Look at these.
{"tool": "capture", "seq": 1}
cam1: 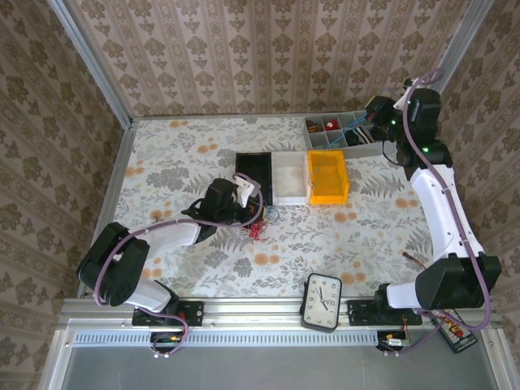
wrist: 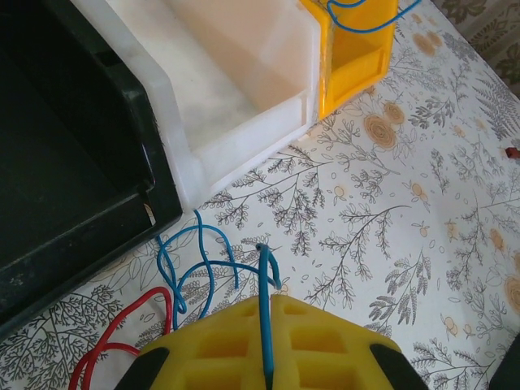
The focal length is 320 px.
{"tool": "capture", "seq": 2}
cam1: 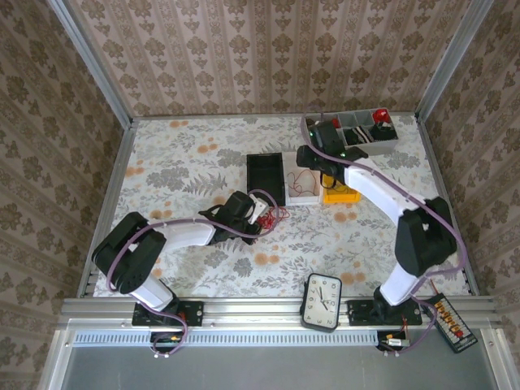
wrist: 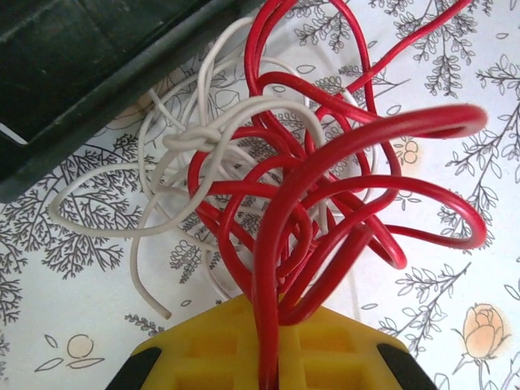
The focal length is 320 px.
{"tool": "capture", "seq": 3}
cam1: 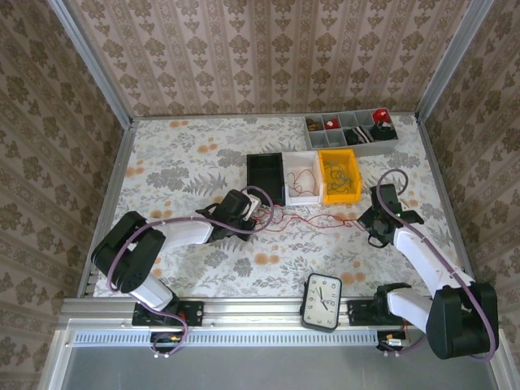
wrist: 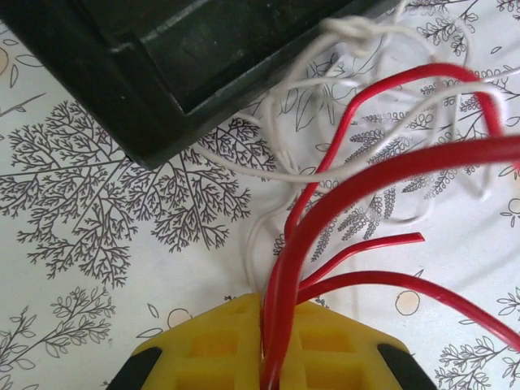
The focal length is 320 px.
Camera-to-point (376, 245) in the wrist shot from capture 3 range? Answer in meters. Looks like 0.104 metres.
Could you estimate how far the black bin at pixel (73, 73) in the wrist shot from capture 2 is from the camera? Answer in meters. Estimated at 0.071 metres.
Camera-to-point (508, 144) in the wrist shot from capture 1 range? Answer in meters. Its depth is about 0.414 metres.
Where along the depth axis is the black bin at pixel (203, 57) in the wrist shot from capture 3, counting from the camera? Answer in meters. Maybe 0.069 metres.
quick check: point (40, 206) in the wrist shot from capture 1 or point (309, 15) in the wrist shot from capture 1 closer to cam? That would be point (40, 206) in the wrist shot from capture 1.
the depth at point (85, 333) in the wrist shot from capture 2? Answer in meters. Point (85, 333) in the wrist shot from capture 2 sits about 0.096 metres away.
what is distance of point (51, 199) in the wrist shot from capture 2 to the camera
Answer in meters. Roughly 0.100 metres.
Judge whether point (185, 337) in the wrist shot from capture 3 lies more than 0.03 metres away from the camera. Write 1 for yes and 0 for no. 1
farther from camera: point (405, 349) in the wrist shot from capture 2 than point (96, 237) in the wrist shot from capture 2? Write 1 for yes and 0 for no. 0
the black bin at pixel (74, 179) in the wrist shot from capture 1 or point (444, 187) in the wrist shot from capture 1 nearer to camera Going with the black bin at pixel (74, 179) in the wrist shot from capture 1.
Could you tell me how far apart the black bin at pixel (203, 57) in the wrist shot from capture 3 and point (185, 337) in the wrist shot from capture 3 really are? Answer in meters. Around 0.062 metres, point to point.
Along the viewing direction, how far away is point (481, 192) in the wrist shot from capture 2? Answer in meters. The camera is 0.120 metres from point (481, 192) in the wrist shot from capture 2.
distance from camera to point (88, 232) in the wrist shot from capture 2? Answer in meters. The camera is 0.098 metres from point (88, 232) in the wrist shot from capture 2.
